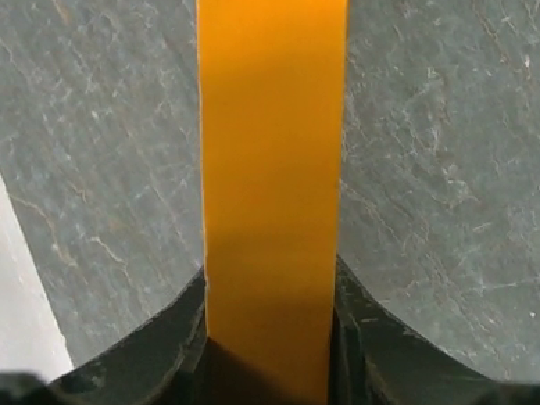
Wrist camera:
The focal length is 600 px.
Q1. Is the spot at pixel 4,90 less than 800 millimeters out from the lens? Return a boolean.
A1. True

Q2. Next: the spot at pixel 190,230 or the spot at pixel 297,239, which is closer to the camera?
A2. The spot at pixel 297,239

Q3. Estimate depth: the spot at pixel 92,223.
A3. About 574 millimeters

